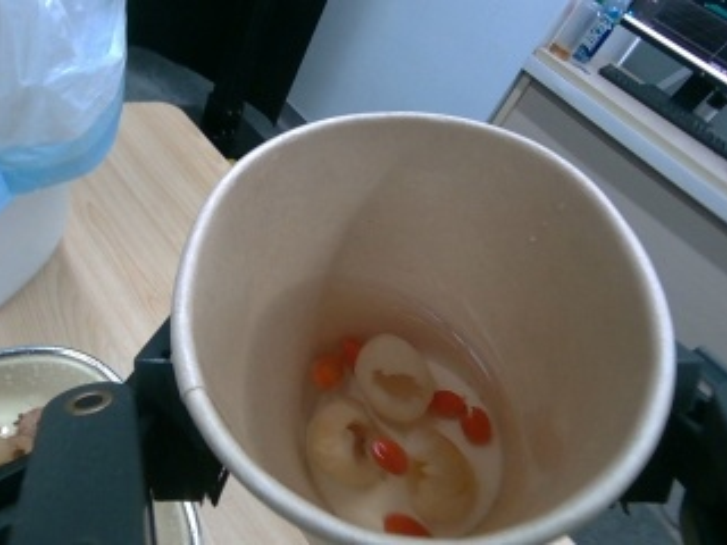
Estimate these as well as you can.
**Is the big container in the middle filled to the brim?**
No, it only has some liquid and pieces of food near the bottom.

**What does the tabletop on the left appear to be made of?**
Light wood or wood-look laminate

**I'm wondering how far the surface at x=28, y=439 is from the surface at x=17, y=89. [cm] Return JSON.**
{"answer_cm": 16.4}

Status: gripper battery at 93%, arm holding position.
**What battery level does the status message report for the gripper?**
93%

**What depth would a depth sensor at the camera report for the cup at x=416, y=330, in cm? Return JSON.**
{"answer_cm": 14.6}

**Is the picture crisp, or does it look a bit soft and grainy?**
It looks a bit soft and grainy, without much fine detail.

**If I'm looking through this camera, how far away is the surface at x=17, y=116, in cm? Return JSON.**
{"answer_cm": 24.2}

